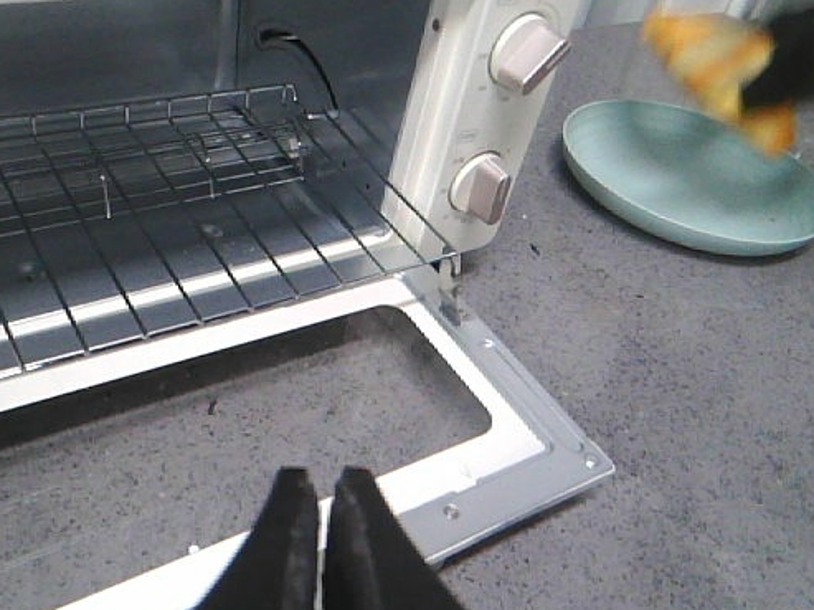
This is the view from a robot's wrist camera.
Q: After a 0.74 m push forward along its pointing axis, is the end effector still shy of the oven?
A: no
Q: Which direction, left or right, aligns the end effector with the oven? Answer in a sentence.
A: That's left.
